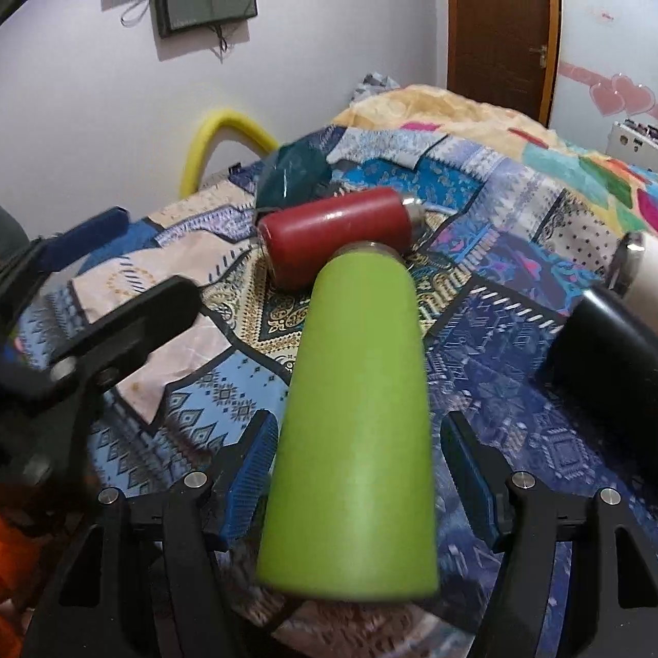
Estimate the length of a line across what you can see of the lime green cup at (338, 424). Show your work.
True size ≈ 5.6 cm
Edges: (282, 427), (428, 421)
Size in pixels = sqrt((428 - 282)^2 + (427 - 421)^2) = 146 px
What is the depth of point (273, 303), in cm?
23.3
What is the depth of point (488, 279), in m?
0.24
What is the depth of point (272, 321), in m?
0.22
